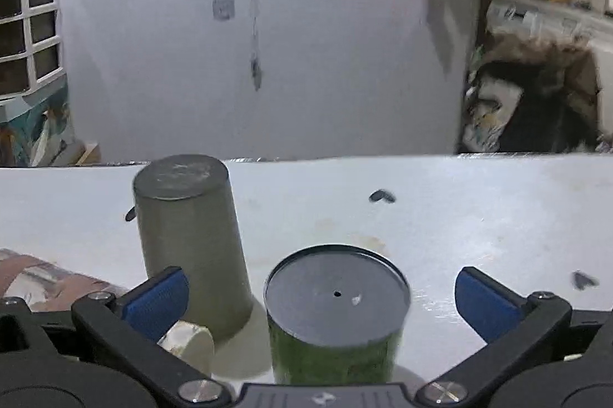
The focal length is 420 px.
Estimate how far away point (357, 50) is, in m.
1.054
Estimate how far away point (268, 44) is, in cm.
102.8
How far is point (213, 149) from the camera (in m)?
1.145
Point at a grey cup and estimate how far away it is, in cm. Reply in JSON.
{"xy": [191, 240], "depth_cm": 24.2}
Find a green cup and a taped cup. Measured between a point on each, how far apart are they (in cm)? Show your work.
Green cup: pixel (336, 321), depth ≈ 18.9 cm
Taped cup: pixel (40, 282), depth ≈ 20.2 cm
Offset in the image plane ≈ 17.6 cm
Depth offset = 20.2 − 18.9 = 1.3 cm
Distance = √(offset in the image plane² + depth offset²) = √(17.6² + 1.3²) = 17.6 cm
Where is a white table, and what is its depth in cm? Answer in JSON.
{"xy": [490, 224], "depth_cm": 39.8}
